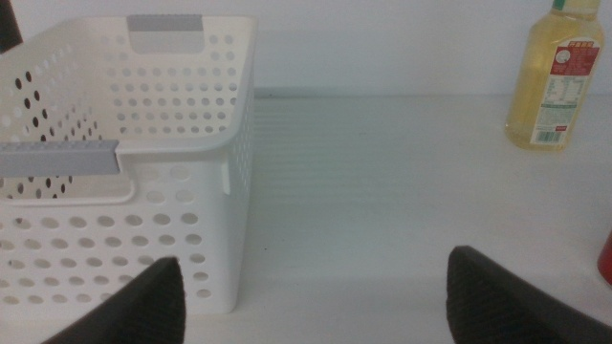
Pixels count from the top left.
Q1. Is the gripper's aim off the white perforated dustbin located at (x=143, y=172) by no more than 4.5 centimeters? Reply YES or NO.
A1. NO

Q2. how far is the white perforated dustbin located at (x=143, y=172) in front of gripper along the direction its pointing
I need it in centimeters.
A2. The white perforated dustbin located at (x=143, y=172) is 11.6 centimeters ahead.

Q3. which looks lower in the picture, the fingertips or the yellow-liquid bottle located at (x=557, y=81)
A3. In the picture, the fingertips appear lower than the yellow-liquid bottle located at (x=557, y=81).

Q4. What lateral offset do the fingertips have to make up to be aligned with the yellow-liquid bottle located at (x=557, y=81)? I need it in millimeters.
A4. 255 millimeters right, approximately.

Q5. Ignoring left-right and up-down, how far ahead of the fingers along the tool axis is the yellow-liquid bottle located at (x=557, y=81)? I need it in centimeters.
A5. 35.2 centimeters from the fingertips.

